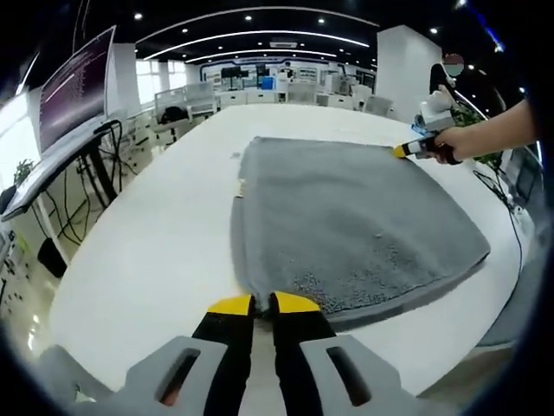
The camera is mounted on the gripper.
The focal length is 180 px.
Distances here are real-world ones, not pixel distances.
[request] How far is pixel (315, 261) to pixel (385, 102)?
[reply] about 324.5 centimeters
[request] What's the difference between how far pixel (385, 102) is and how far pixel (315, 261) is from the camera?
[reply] about 201.4 centimeters
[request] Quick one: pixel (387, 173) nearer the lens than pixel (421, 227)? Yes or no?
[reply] no
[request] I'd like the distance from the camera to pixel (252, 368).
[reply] about 8.4 centimeters
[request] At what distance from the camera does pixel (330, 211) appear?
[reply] about 18.5 centimeters
